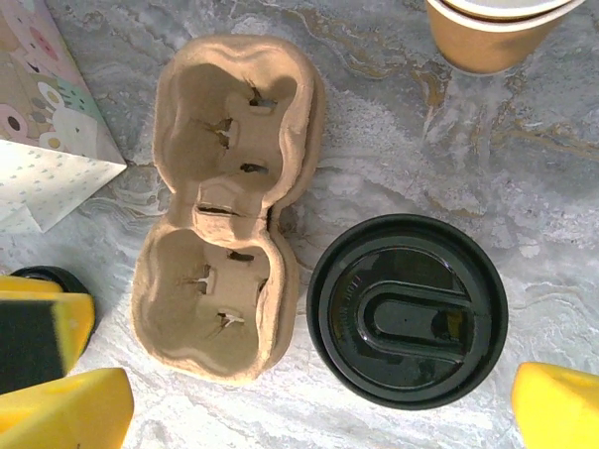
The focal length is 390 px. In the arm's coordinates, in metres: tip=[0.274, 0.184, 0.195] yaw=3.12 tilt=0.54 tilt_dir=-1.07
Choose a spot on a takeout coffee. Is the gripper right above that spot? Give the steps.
Takeout coffee: at (406, 309)
Where the gripper would land: (372, 324)
Gap right in the picture ≈ 0.014 m
Gap up in the picture ≈ 0.006 m
Picture right, in the arm's axes = (cos(yaw), sin(yaw)) = (cos(3.12), sin(3.12)) = (-1.000, 0.022)
Picture up, in the arm's axes = (-sin(yaw), cos(yaw)) = (-0.022, -1.000)
Move = gap right × picture right + gap up × picture up = 0.014 × (-1.000, 0.022) + 0.006 × (-0.022, -1.000) = (-0.014, -0.006) m
Target = tip + move = (0.274, 0.184) + (-0.014, -0.006) = (0.260, 0.178) m
Distance to move = √((-0.014)² + (-0.006)²) = 0.015 m
Lined up (within 0.02 m)? 0.015 < 0.02, so yes
